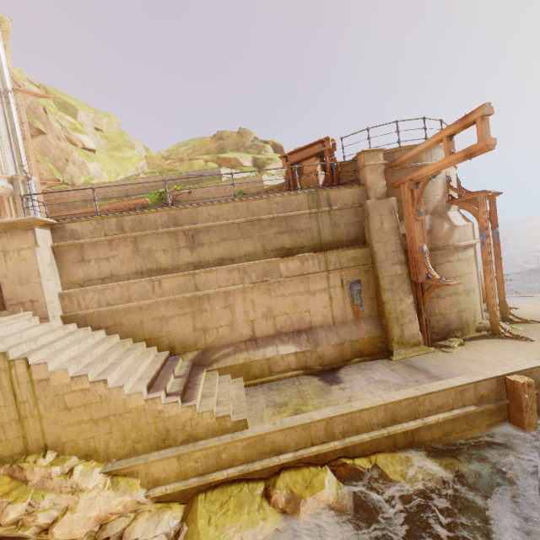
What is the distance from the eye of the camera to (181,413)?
6066 mm

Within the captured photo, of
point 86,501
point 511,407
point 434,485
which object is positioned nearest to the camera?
point 86,501

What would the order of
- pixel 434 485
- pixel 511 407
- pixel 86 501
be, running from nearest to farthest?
pixel 86 501 < pixel 434 485 < pixel 511 407

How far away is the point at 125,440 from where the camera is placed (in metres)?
5.91

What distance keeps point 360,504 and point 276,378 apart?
3590 mm

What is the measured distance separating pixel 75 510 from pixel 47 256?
6241 millimetres

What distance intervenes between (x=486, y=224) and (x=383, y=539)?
9.45 meters

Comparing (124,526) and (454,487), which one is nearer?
(124,526)

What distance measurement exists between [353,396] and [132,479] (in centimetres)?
541

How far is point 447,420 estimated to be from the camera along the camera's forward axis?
22.6ft

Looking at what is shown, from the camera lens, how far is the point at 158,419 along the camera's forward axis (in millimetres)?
6000

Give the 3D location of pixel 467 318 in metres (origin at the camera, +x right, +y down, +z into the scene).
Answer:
(7.18, 1.76, 9.80)

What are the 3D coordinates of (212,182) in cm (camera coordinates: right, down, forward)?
(-335, -506, 1565)

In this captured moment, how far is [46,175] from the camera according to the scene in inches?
730

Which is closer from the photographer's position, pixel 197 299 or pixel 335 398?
pixel 335 398

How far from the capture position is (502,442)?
7.16 meters

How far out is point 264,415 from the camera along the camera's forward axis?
6.81m

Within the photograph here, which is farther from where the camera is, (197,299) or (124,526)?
(197,299)

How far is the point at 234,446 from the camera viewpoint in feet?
20.0

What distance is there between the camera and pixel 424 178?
26.8ft

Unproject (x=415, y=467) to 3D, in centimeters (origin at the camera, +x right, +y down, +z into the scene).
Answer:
(342, 465, 635)

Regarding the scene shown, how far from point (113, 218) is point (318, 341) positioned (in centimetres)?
757

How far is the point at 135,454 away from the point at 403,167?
37.7 feet
